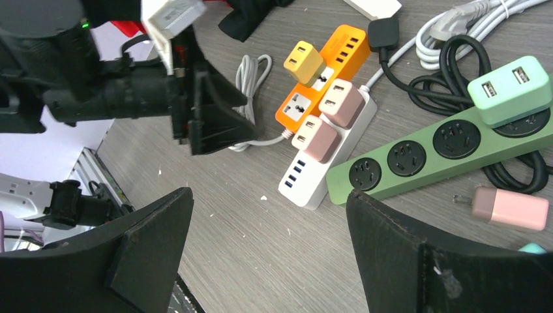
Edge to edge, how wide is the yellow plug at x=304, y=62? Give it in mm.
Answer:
46
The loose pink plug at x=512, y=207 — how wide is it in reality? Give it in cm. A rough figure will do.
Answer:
3
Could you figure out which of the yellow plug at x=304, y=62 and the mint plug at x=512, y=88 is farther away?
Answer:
yellow plug
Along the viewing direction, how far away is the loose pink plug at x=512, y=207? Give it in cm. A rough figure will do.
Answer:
22
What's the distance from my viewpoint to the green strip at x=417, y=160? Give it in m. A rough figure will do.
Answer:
0.26
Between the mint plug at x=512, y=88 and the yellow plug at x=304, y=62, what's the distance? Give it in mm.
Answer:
212
